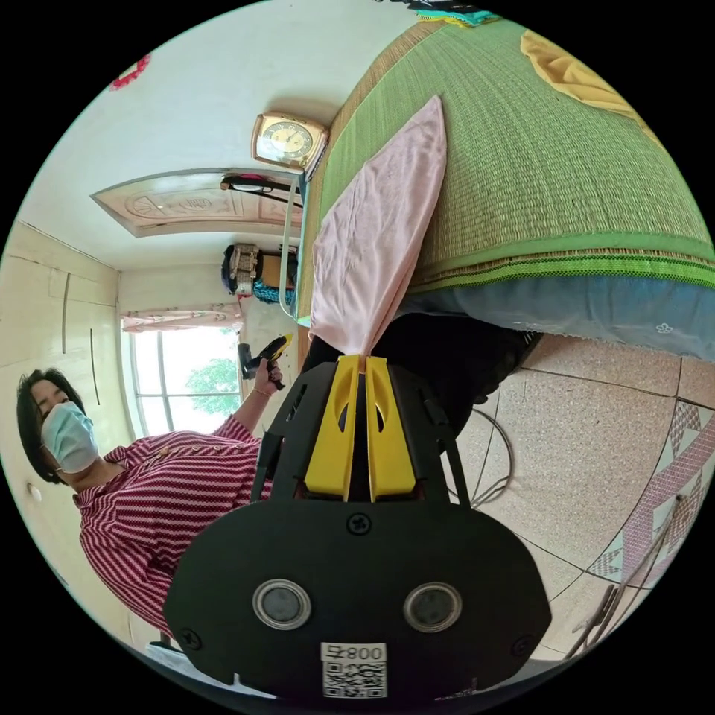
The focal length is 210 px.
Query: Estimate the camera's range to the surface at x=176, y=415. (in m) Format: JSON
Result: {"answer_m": 2.70}
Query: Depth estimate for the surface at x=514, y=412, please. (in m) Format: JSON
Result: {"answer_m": 0.62}
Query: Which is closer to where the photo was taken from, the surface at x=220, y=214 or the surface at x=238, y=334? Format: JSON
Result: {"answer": "surface at x=220, y=214"}
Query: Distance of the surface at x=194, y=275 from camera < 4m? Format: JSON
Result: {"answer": true}
